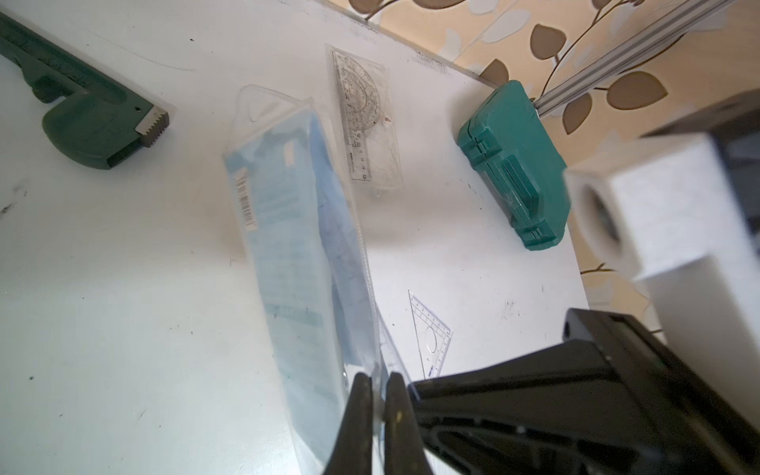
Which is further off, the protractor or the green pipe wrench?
the protractor

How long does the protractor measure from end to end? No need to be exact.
95 mm

